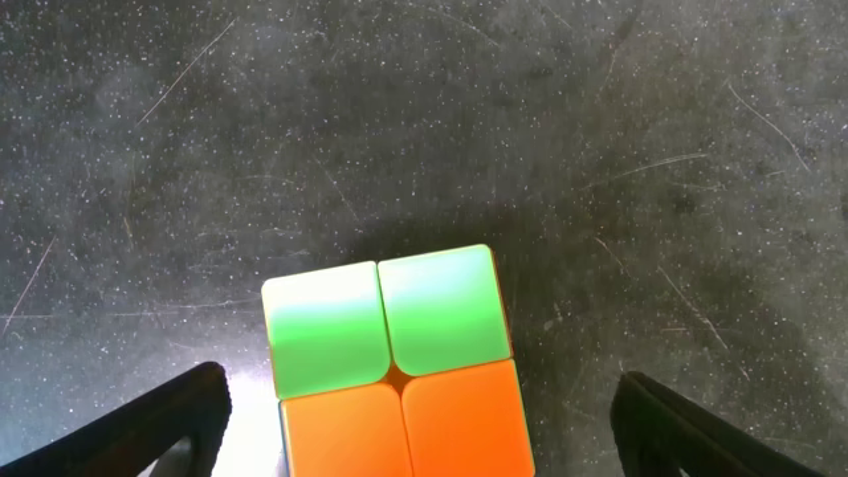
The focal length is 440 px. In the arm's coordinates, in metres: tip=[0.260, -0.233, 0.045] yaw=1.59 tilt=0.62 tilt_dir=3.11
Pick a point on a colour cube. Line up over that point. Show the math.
Colour cube: at (388, 361)
Where the gripper would land: (423, 375)
Offset right in the image ~ -0.008 m
Offset up in the image ~ 0.004 m
Image right, in the arm's axes = (cos(yaw), sin(yaw)) = (cos(1.59), sin(1.59)) = (-0.019, 1.000)
Image up, in the arm's axes = (-sin(yaw), cos(yaw)) = (-1.000, -0.019)
Move = offset right * image right + offset up * image up = -0.008 * (-0.019, 1.000) + 0.004 * (-1.000, -0.019) = (-0.004, -0.008) m
New position = tip + move = (0.260, -0.233) + (-0.004, -0.008) = (0.256, -0.241) m
Distance to move = sqrt((-0.004)**2 + (-0.008)**2) = 0.009 m
Lined up already (within 0.02 m)? 0.009 < 0.02, so yes
